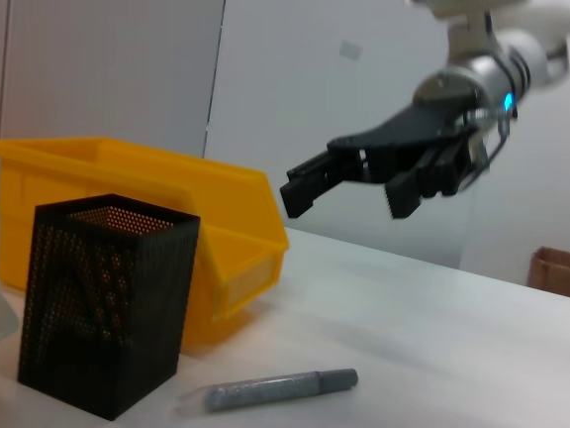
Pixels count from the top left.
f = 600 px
The picture puts the glue at a depth of 388 millimeters.
The width of the glue is 16 millimeters.
Measured in 3D, the distance from the yellow bin seen at x=157, y=180 to the pen holder seen at x=108, y=298 is 115 millimeters.
From the camera's viewpoint, the closer of the yellow bin and the pen holder is the pen holder.
